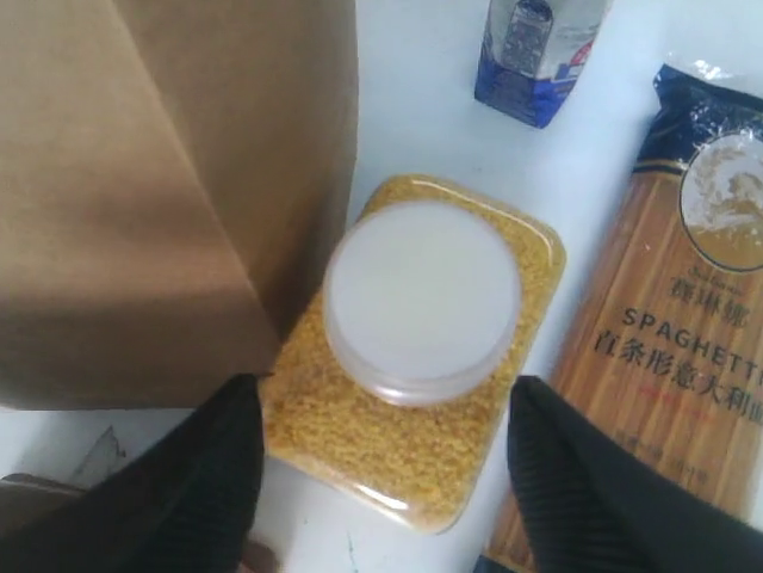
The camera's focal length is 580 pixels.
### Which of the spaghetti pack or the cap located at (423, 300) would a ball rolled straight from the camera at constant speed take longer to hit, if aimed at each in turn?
The spaghetti pack

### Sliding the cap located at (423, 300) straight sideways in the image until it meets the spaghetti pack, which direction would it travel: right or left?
Right

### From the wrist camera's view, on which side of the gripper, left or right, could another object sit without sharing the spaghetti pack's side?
Left

